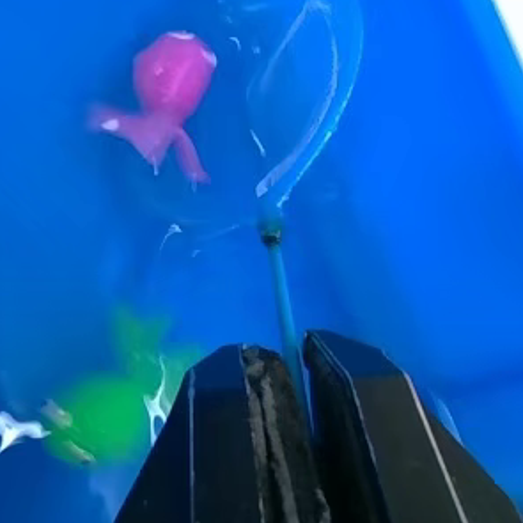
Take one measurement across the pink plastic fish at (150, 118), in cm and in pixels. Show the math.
Physical size ≈ 2.9 cm
Edges: (148, 161), (155, 42)
Size in the image = √((155 - 148)² + (161 - 42)²) = 119 px
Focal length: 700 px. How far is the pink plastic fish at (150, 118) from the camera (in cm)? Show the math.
Distance = focal length × physical size / size in the image = 700 × 2.9 / 119 = 17.1 cm
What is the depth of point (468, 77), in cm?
14.9
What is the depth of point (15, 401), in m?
0.141
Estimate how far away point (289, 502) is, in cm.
6.4
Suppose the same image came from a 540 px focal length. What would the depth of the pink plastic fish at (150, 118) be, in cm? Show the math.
Distance = focal length × physical size / size in the image = 540 × 2.9 / 119 = 13.2 cm
